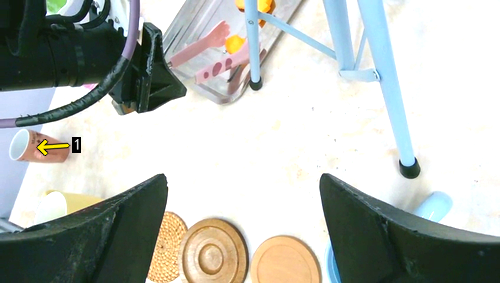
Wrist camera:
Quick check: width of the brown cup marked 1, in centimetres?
6.3
